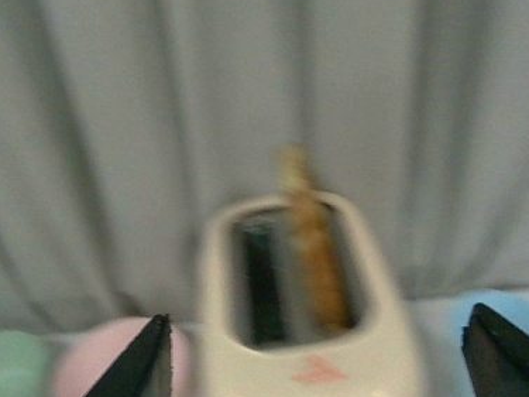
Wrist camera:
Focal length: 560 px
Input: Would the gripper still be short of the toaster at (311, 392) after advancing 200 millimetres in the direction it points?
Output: no
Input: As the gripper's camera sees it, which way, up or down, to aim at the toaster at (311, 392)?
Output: down
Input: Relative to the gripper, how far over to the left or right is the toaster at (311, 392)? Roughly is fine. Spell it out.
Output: twenty-six millimetres to the right
